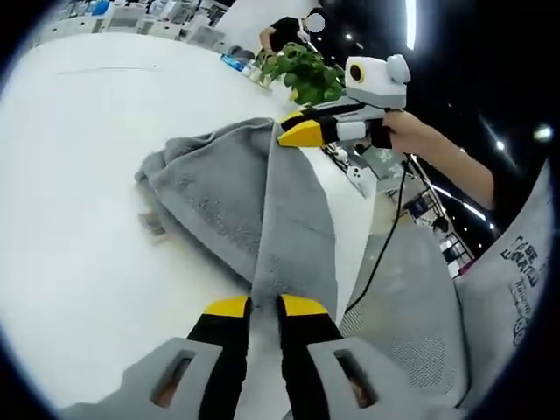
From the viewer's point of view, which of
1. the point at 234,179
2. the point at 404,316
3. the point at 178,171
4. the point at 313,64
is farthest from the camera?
the point at 313,64

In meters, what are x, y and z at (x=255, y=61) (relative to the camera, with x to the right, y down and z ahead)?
(-0.074, -0.649, 0.599)

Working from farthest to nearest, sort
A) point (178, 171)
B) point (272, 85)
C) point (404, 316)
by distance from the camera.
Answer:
point (272, 85) > point (404, 316) > point (178, 171)

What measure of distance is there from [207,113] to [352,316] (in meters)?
0.39

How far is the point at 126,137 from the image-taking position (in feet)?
0.46

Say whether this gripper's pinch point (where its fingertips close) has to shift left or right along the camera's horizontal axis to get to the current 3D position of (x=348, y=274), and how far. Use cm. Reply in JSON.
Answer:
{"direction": "right", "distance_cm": 12.4}

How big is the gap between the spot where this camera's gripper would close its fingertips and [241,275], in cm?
2.7

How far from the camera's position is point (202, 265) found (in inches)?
5.26

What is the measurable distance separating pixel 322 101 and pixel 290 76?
5.89 inches

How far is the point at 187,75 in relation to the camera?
1.046ft

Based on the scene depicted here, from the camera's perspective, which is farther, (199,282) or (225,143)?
(225,143)

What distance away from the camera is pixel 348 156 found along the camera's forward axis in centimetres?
74.2

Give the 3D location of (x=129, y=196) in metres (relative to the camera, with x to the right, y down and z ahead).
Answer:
(-0.117, -0.013, 0.118)

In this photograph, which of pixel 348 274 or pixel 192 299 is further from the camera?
pixel 348 274

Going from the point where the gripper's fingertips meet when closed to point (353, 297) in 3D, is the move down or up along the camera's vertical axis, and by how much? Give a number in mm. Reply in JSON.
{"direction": "down", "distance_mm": 78}

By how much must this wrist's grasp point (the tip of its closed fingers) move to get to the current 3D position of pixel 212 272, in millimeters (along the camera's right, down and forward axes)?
(-45, -3, 11)

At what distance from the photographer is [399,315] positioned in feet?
0.70

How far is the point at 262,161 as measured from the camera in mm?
195

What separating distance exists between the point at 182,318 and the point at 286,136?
200mm

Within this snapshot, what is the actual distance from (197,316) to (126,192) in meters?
0.11

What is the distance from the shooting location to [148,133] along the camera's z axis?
16.3 centimetres

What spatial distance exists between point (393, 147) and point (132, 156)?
32.2 centimetres

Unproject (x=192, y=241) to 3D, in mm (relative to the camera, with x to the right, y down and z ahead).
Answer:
(-65, 23, 139)

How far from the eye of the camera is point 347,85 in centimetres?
19.6

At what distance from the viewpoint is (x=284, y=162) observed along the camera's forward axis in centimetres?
20.1
